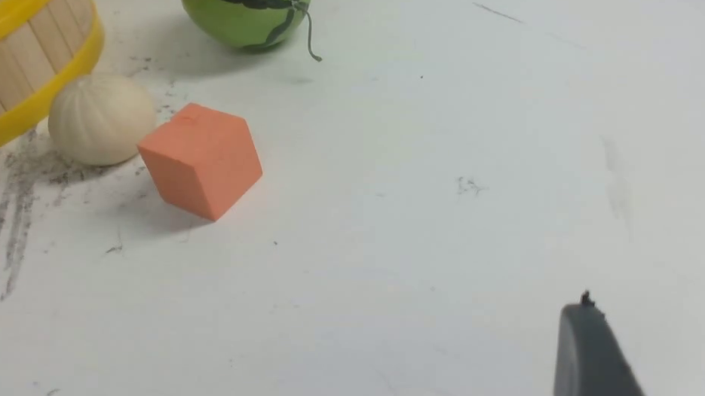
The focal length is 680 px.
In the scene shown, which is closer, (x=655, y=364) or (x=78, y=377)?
(x=655, y=364)

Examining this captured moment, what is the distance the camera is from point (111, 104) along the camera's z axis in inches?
13.40

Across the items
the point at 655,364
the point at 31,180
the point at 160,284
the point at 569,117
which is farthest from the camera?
the point at 31,180

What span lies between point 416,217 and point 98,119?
0.163 metres

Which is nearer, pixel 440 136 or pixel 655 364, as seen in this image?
pixel 655 364

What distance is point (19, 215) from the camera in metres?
0.345

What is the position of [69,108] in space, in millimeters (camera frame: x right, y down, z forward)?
(-136, -43, 338)

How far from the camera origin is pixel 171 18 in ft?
1.520

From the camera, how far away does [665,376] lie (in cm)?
22.0

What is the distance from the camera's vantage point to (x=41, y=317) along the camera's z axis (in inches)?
11.60

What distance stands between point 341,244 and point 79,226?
5.11 inches

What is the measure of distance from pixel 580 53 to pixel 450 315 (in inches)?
6.95

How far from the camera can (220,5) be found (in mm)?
370

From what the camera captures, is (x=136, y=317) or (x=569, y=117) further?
(x=569, y=117)

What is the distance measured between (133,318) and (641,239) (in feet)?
0.671

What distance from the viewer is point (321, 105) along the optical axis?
36.3 centimetres

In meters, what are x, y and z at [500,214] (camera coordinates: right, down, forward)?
(0.062, 0.007, 0.284)

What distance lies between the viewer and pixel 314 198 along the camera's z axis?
31.4 centimetres

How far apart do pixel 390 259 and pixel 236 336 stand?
0.221 feet

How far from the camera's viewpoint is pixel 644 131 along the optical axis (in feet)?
0.990

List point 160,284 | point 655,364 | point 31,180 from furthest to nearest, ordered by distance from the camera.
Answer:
point 31,180
point 160,284
point 655,364

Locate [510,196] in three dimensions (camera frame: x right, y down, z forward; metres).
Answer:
(0.068, -0.001, 0.290)

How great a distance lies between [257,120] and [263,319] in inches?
5.14
